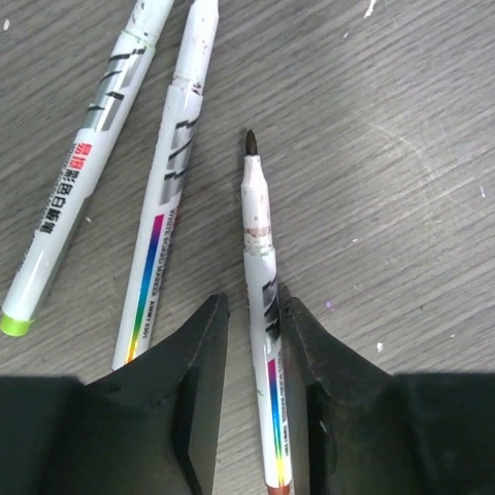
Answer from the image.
<question>If the gripper moves 3 in in the direction it points, is it still short of the pen near [136, 40], or not? Yes or no?</question>
<answer>No</answer>
<question>Is the gripper pointing at the pen near [136, 40] tightly enough, meaning within 2 in? Yes or no?</question>
<answer>No</answer>
